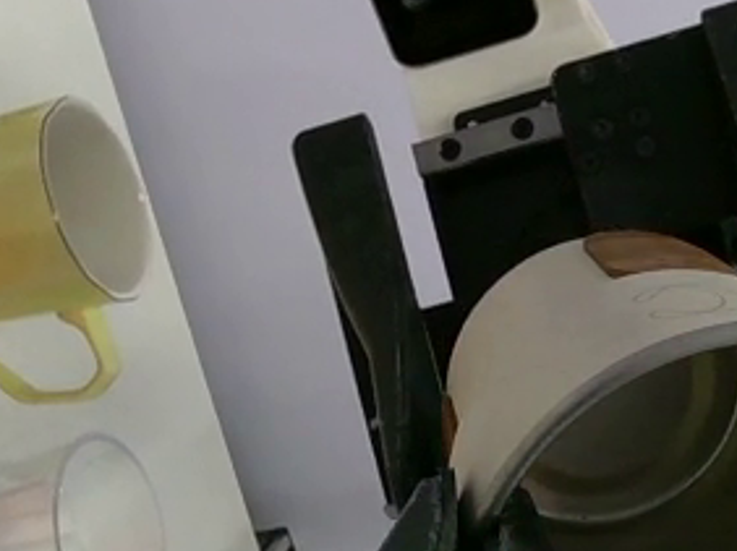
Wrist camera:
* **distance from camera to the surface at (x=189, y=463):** 72 cm
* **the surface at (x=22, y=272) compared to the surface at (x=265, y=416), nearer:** The surface at (x=22, y=272)
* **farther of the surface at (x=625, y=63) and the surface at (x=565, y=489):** The surface at (x=625, y=63)
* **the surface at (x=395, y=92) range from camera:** 76 cm
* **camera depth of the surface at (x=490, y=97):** 28 cm
